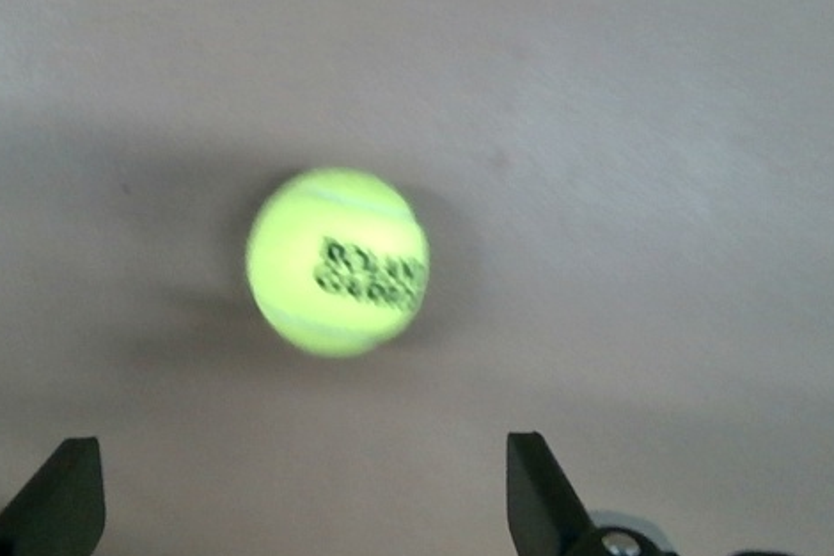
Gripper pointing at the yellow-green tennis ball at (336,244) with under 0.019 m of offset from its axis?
no

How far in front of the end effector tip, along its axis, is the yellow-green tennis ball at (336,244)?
It's 70 mm.

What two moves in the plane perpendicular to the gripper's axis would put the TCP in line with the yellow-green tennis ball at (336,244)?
The gripper should go 7 mm right and 37 mm up.

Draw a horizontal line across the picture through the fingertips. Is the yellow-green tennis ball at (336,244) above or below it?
In the picture, the yellow-green tennis ball at (336,244) is above the fingertips.

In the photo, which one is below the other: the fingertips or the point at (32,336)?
In the photo, the fingertips are below the point at (32,336).

